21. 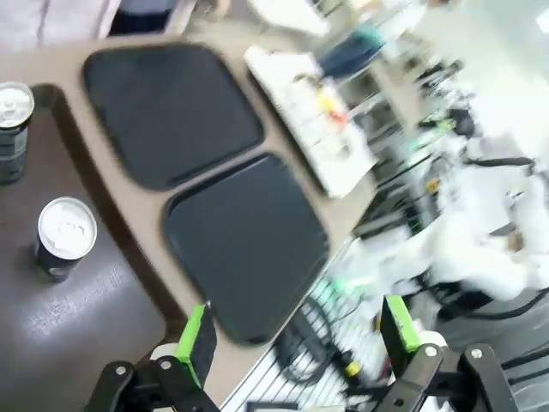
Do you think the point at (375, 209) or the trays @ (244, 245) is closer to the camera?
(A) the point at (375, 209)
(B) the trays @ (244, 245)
(B) the trays @ (244, 245)

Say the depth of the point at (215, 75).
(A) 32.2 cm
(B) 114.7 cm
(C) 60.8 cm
(C) 60.8 cm

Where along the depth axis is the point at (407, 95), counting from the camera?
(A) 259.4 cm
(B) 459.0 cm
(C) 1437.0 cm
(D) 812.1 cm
(A) 259.4 cm

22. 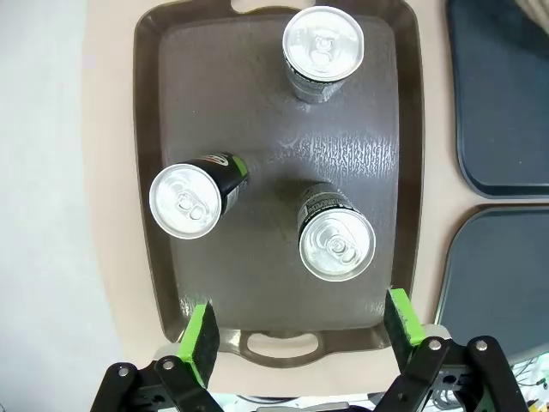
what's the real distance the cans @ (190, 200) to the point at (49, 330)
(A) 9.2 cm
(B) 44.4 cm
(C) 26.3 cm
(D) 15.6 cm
(B) 44.4 cm

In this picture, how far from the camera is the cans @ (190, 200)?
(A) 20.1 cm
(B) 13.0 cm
(A) 20.1 cm

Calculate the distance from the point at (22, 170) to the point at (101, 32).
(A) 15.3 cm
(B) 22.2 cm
(B) 22.2 cm

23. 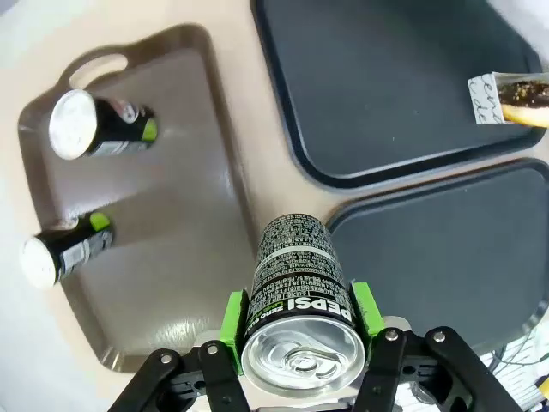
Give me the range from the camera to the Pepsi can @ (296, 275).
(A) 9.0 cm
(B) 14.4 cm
(B) 14.4 cm

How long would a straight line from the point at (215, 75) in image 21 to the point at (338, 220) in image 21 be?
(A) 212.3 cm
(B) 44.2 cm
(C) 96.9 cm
(B) 44.2 cm

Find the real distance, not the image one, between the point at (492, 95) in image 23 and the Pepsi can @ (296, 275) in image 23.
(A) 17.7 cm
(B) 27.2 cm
(B) 27.2 cm

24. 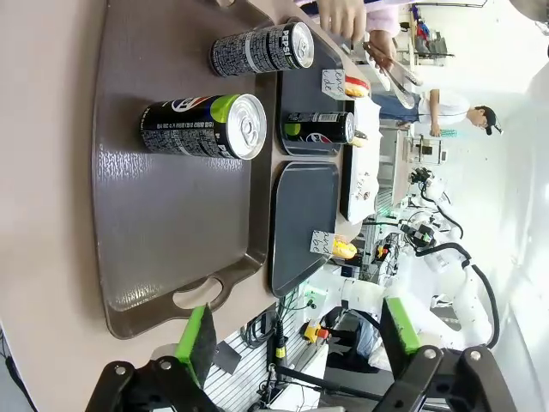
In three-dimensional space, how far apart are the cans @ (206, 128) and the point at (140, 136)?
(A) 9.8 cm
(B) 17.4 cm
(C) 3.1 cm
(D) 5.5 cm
(A) 9.8 cm

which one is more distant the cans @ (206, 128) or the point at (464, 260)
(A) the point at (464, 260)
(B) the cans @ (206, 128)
(A) the point at (464, 260)

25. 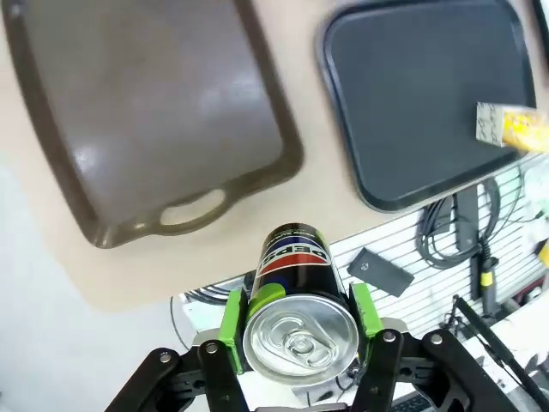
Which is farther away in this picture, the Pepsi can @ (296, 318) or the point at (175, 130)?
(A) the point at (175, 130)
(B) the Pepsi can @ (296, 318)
(A) the point at (175, 130)

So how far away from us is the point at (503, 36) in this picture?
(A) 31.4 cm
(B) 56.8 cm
(A) 31.4 cm

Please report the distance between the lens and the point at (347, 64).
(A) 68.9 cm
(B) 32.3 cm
(B) 32.3 cm

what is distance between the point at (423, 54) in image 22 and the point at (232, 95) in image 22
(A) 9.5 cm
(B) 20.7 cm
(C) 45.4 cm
(B) 20.7 cm

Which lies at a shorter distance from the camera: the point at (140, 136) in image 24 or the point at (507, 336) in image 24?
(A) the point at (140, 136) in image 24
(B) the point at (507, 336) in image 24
(A) the point at (140, 136) in image 24

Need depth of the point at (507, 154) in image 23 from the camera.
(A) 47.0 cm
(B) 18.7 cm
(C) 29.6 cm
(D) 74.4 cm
(C) 29.6 cm

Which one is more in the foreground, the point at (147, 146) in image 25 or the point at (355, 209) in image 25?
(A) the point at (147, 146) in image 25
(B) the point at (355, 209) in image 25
(A) the point at (147, 146) in image 25

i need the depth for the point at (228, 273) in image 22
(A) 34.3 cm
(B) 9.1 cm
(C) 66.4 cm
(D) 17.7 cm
(A) 34.3 cm

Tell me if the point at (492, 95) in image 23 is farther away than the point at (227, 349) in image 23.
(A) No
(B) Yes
(B) Yes

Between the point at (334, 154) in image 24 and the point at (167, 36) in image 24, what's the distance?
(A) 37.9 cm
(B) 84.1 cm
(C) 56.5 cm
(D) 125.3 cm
(C) 56.5 cm

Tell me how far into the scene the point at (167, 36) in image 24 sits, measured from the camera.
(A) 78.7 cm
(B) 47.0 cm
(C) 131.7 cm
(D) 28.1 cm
(D) 28.1 cm

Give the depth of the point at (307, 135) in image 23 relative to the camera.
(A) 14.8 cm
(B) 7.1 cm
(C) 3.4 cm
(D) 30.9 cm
(D) 30.9 cm

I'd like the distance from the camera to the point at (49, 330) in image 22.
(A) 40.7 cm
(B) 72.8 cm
(A) 40.7 cm

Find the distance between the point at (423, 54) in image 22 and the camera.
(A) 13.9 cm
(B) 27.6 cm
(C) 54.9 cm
(B) 27.6 cm

